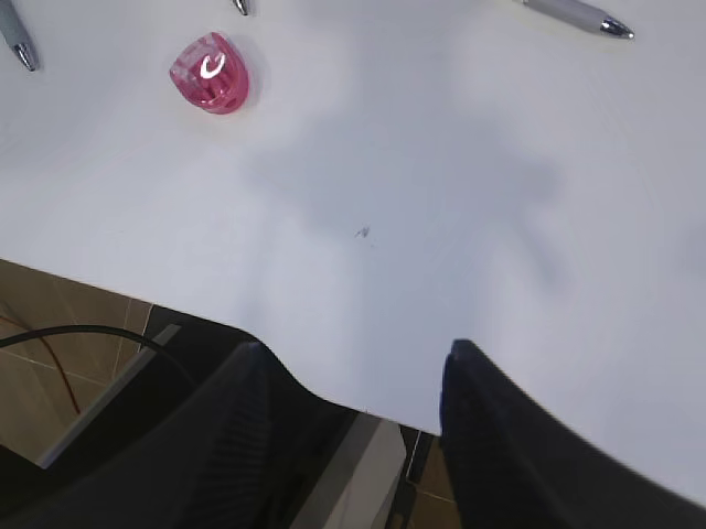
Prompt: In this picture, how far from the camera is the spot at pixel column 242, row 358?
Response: 107 millimetres

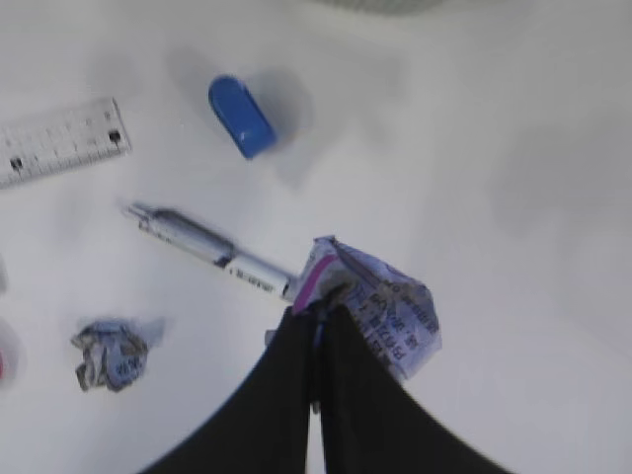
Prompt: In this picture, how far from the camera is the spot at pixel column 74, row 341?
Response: 257 millimetres

